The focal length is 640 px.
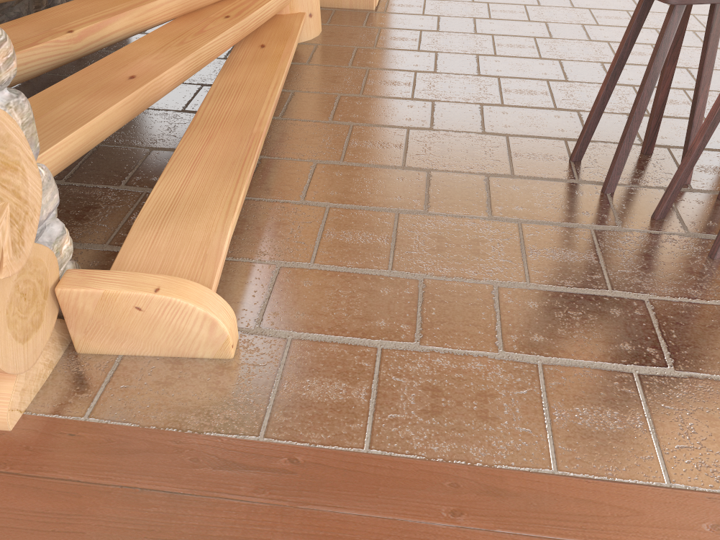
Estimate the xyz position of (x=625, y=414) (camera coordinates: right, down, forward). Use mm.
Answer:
(792, 430, 1902)

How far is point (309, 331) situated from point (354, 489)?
0.62 meters

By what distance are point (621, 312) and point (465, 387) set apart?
0.70 meters

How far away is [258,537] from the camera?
1572mm

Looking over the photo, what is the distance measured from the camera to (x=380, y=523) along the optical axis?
1.61 m

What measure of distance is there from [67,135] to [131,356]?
0.81 meters

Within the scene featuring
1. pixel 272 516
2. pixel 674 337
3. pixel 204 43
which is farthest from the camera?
pixel 204 43

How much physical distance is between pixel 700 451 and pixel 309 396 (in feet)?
3.71

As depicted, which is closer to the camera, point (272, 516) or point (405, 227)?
point (272, 516)

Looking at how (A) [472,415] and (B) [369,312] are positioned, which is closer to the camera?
(A) [472,415]

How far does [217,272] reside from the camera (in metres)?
2.08

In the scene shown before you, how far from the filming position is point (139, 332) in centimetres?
198

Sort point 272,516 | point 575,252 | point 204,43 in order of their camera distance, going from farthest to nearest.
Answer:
point 204,43, point 575,252, point 272,516

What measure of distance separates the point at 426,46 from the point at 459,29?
0.48 m

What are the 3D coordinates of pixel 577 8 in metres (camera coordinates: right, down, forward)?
(1.78, -2.14, 5.22)

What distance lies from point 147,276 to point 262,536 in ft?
2.75

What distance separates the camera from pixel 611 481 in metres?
1.72

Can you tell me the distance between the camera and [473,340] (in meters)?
2.14

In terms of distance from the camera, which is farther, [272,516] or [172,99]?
[172,99]

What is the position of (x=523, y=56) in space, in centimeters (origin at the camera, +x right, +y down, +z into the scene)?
(110, -144, 430)

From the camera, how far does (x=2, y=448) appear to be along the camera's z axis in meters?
1.76

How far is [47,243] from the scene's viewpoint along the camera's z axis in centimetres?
195

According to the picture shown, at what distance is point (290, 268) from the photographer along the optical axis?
242 centimetres
